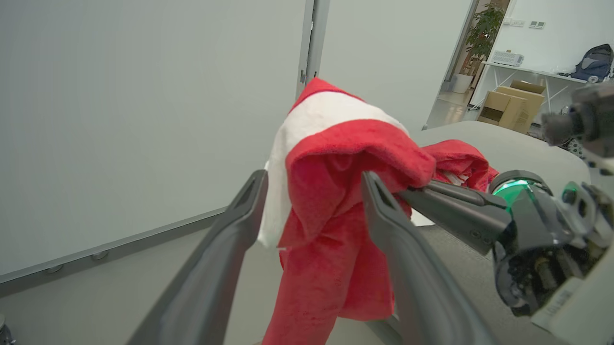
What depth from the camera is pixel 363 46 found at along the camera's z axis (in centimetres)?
82.9

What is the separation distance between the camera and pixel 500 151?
0.734 meters

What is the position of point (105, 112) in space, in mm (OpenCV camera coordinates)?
(-399, -103, 446)

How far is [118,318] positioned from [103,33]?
1.896 feet

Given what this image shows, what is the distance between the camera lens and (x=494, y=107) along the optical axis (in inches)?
92.78

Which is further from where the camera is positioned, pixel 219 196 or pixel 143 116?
pixel 219 196

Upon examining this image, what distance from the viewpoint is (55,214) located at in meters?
0.461

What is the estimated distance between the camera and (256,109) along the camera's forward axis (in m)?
0.666

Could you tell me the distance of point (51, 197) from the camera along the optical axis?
445mm

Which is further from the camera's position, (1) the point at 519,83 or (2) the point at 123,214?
(1) the point at 519,83

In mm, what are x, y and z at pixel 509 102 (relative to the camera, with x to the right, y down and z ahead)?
(1966, -614, 2244)

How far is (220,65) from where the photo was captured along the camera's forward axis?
0.551m

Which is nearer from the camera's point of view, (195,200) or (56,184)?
(56,184)

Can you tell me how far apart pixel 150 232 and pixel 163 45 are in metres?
0.470

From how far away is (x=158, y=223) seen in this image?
0.622 m

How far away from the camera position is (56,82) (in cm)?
38.1

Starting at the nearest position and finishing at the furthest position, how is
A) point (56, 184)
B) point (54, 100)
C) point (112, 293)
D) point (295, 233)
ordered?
1. point (295, 233)
2. point (54, 100)
3. point (56, 184)
4. point (112, 293)

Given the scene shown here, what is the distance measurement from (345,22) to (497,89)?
100.31 inches

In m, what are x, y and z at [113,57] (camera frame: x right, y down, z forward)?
(-0.360, -0.199, 0.419)

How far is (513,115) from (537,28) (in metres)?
1.616

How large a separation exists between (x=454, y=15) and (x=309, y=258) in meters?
1.430

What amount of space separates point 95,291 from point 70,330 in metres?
0.091

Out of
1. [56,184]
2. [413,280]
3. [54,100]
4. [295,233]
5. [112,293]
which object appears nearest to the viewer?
[413,280]
